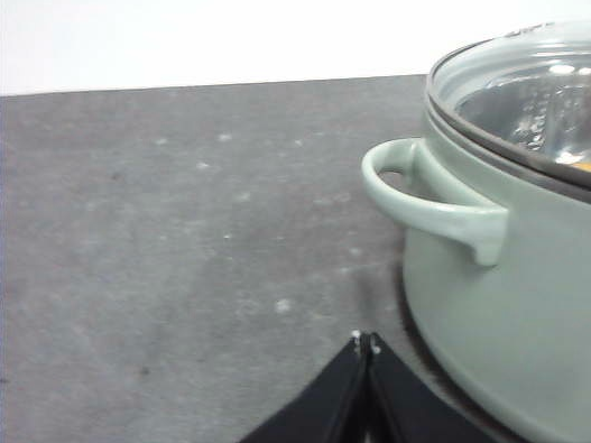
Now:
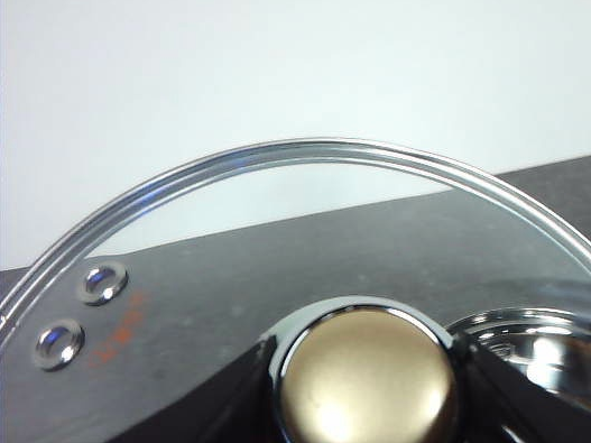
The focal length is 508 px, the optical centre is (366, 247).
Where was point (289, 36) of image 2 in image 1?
out of view
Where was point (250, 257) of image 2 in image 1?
[246, 99]
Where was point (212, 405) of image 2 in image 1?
on the gripper
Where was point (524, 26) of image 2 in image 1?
out of view
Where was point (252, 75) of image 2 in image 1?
out of view
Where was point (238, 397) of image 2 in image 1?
on the gripper
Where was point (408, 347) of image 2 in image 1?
moved
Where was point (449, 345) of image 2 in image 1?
moved
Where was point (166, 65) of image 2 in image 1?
out of view
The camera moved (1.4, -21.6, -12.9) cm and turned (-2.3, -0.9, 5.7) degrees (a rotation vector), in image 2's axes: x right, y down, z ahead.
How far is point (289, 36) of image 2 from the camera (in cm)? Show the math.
Match in image 1: out of view, so can't triangulate
Estimated depth ≈ 69.6 cm
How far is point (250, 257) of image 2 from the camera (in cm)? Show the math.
Match in image 1: (246, 99)
Lens distortion: small
Corrected for the turn = (246, 99) rotated by (2.3, 0.9, -5.7) degrees = (238, 90)
Parallax in y = 90 − 257 = -167 px
Pixels from centre = 90 − 247 = -157 px
Depth = (focal length × move down − pixels from centre × move ahead) ÷ parallax = (508 × (-21.6) − (-157) × (-12.9)) ÷ (-167) = (-10972.8 − 2025.3) ÷ (-167) = -12998.1 ÷ (-167) = 77.8 cm
